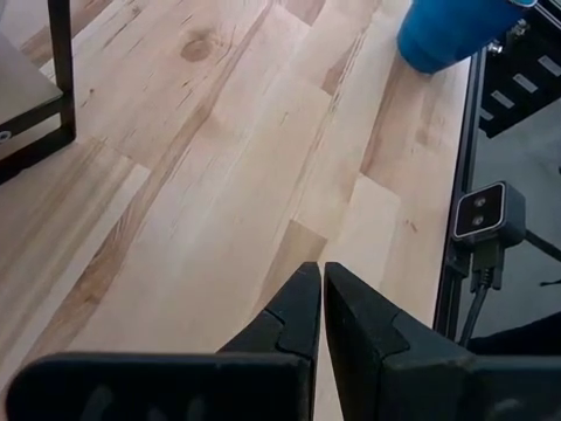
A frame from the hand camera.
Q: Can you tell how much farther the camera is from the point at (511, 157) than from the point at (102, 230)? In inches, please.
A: Approx. 69.7 inches.
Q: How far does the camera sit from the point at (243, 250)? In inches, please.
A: Approx. 9.6 inches.
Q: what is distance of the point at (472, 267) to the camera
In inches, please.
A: Approx. 11.4 inches.
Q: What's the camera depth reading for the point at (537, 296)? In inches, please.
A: Approx. 65.1 inches.
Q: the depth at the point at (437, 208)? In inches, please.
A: Approx. 12.9 inches.
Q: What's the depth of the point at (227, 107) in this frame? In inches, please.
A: Approx. 11.0 inches.
